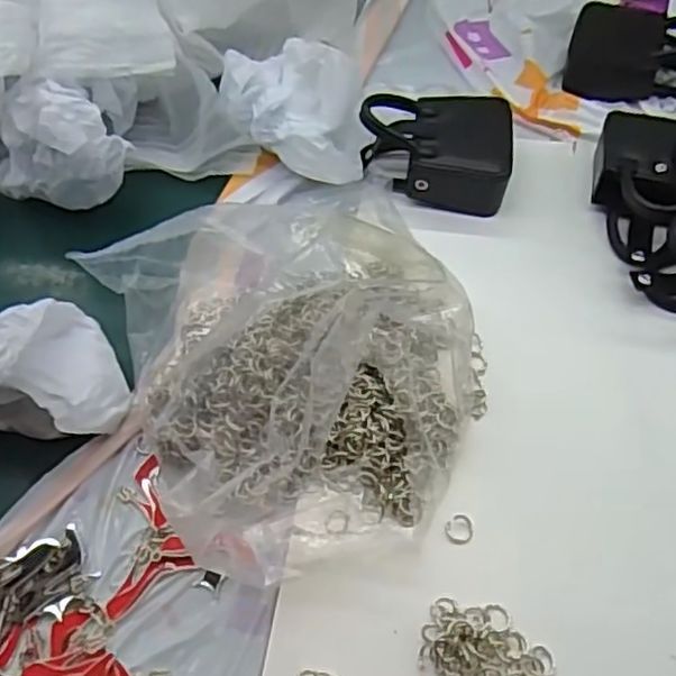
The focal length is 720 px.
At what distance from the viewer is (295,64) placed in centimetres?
47.1

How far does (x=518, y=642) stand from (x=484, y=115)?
31.9 centimetres

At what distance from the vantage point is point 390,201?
0.460 meters

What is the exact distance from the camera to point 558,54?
1.798 ft

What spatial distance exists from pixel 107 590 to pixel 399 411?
0.164 metres

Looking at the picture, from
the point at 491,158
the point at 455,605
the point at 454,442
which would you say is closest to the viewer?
the point at 455,605

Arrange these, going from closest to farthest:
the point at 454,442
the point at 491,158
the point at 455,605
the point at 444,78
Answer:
1. the point at 455,605
2. the point at 454,442
3. the point at 491,158
4. the point at 444,78

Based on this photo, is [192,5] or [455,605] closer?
[455,605]

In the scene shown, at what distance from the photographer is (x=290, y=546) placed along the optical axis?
345 millimetres

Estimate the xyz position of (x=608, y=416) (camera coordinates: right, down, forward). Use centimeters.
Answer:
(14.3, 4.1, 38.1)

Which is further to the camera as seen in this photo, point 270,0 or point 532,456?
point 270,0

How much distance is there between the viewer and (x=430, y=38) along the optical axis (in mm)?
569

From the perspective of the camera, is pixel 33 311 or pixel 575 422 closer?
pixel 33 311

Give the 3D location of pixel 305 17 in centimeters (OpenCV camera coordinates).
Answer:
(-2.6, -25.7, 57.7)

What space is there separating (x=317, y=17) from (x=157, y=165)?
0.194 meters

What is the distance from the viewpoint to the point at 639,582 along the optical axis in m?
0.331

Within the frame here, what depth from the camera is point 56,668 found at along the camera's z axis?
0.315 meters

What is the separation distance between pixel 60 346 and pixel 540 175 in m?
0.316

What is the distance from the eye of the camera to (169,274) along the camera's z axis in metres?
0.422

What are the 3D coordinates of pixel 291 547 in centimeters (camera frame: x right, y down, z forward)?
(-2.2, 10.0, 34.4)

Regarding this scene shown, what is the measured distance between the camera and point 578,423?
381 millimetres

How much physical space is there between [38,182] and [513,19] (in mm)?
386

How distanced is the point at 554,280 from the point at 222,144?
0.233 meters
